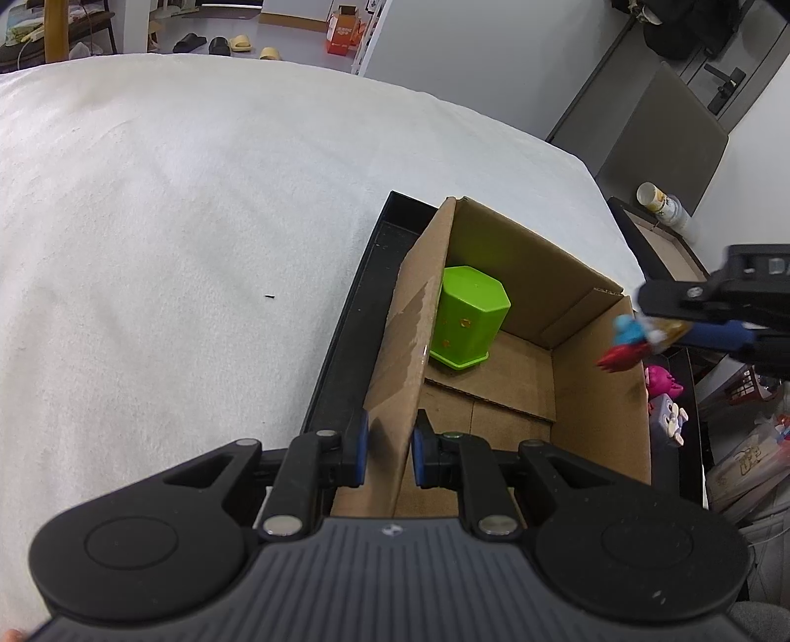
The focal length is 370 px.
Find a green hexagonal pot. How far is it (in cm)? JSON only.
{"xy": [466, 318], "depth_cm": 21.0}
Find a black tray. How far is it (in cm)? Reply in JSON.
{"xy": [345, 346], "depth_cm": 23.4}
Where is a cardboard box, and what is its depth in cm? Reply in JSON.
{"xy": [514, 395], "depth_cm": 25.0}
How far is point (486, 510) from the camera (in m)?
0.062
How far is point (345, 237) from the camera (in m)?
0.288
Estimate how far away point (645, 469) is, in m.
0.158
